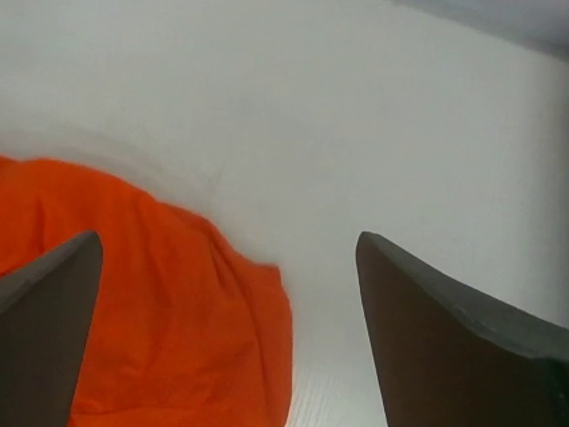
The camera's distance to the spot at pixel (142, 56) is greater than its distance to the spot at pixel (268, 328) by 69 millimetres.
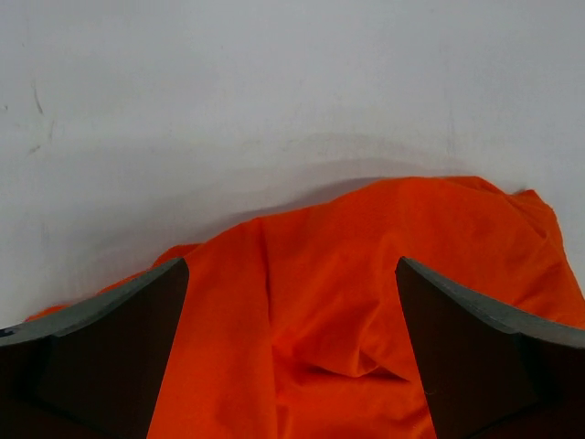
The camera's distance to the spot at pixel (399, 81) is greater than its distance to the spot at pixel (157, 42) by 53 millimetres.
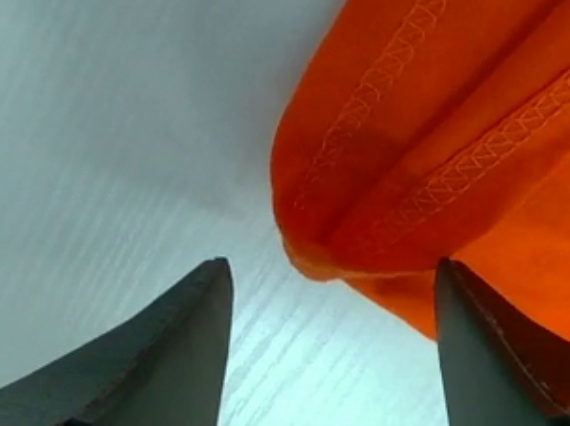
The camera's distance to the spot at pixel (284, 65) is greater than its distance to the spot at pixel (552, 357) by 52 millimetres.
